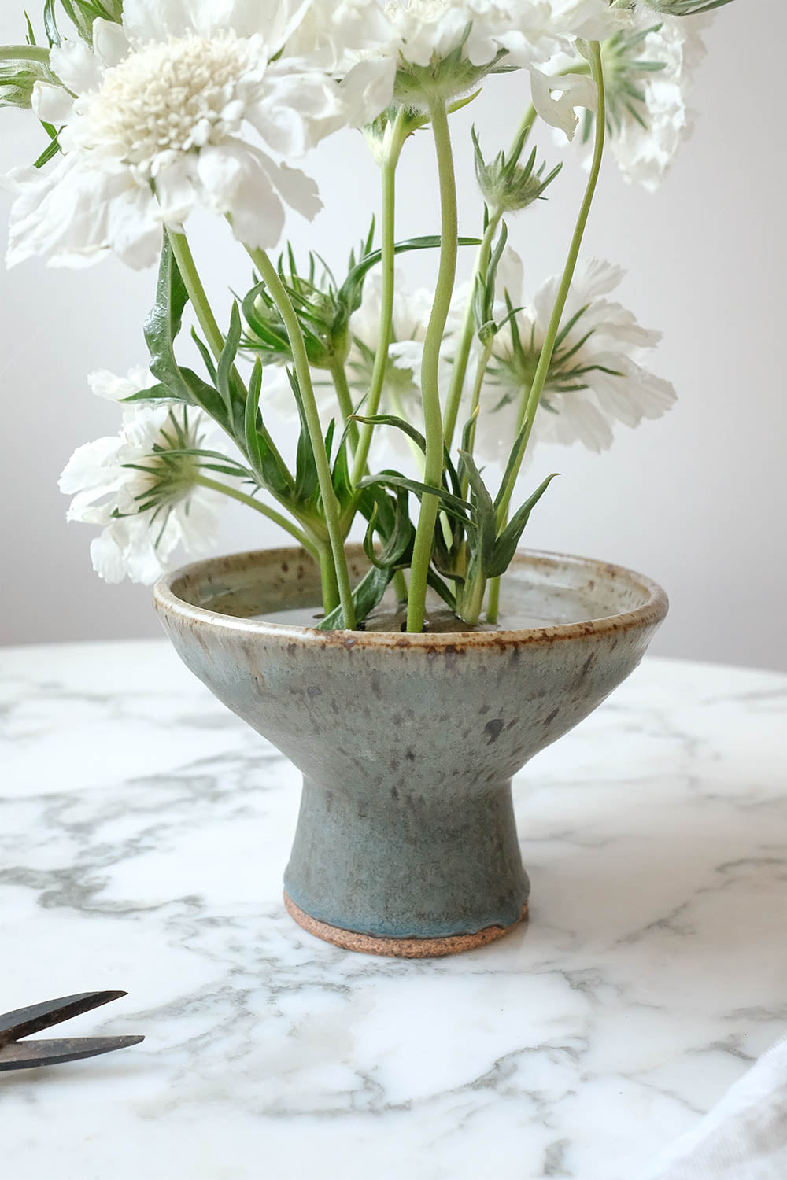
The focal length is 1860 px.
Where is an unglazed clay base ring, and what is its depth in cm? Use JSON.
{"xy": [397, 943], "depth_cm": 57.1}
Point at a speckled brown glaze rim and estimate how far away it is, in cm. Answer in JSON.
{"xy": [426, 637], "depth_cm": 51.0}
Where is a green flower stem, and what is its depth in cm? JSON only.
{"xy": [432, 370], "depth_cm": 53.2}
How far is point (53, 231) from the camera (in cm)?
46.4
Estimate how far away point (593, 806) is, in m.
0.688
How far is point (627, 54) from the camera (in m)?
0.556
